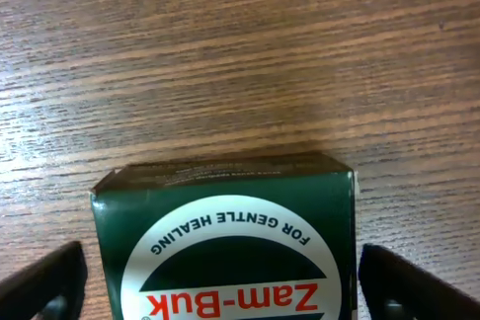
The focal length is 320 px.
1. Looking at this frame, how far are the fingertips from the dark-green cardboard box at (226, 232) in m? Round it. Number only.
0.02
